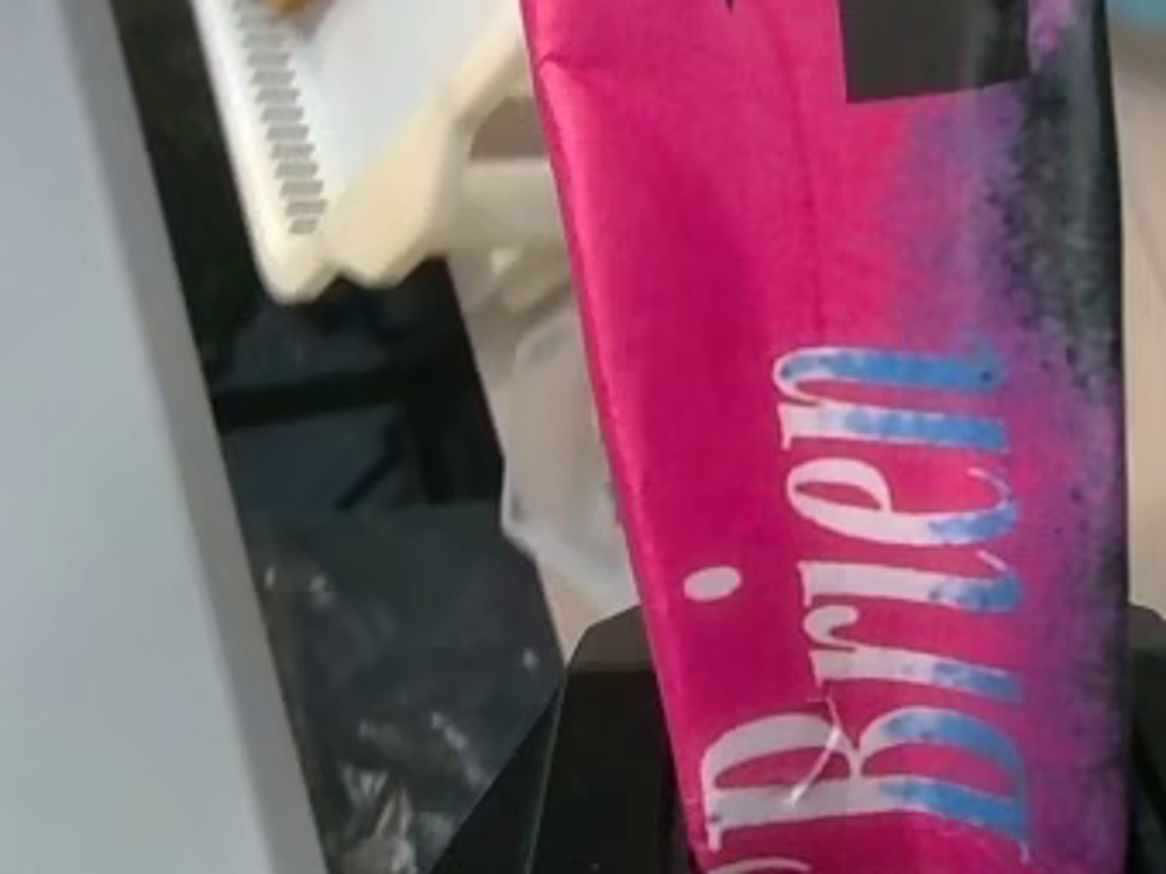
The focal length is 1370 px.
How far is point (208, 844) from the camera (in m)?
0.709
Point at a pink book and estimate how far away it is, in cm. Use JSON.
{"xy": [840, 400], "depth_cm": 6.2}
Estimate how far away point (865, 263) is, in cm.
6.1
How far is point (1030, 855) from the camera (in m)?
0.065
